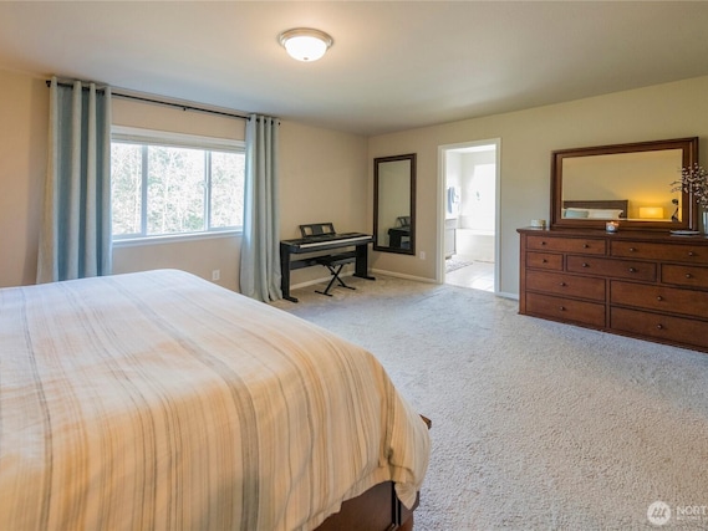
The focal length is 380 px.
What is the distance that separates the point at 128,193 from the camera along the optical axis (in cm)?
379

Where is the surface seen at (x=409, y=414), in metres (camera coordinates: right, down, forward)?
(0.19, 0.51, 1.28)

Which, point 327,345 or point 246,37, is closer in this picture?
point 327,345

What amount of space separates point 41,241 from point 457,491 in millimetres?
3627

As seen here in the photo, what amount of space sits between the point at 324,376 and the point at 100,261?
330cm

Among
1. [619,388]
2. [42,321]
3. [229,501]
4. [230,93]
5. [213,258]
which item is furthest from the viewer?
[213,258]

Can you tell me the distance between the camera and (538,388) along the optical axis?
2372 millimetres

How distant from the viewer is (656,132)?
3443 millimetres

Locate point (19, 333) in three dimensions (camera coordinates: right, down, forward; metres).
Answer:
(-1.19, 0.24, 1.37)

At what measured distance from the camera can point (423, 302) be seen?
14.6ft

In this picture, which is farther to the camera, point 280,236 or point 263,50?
point 280,236

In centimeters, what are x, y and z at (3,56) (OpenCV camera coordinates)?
(-258, -154, 283)

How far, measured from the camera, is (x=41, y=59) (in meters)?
2.86

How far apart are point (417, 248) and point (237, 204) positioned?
103 inches

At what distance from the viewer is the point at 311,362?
1119 mm

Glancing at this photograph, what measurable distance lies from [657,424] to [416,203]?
4070 millimetres

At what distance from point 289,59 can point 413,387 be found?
2.53m

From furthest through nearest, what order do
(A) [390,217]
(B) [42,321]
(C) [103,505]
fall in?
(A) [390,217]
(B) [42,321]
(C) [103,505]

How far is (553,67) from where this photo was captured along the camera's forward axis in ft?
9.69

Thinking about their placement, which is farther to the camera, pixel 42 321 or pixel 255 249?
pixel 255 249

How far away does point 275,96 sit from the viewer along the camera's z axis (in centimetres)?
379

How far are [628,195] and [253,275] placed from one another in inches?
161

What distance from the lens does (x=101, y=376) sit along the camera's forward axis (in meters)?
1.03
